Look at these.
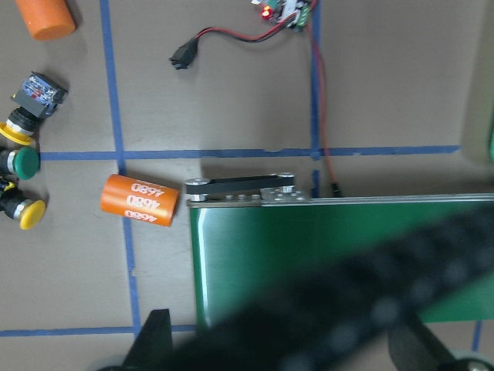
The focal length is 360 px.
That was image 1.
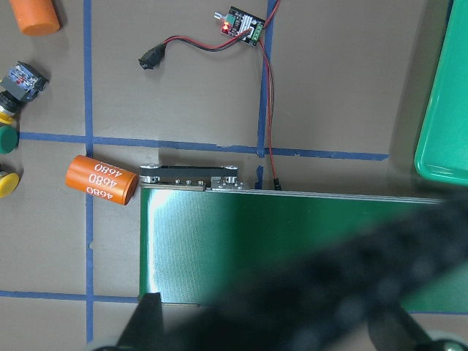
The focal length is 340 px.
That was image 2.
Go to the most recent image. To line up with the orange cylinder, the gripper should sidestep left.
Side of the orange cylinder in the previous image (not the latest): left.
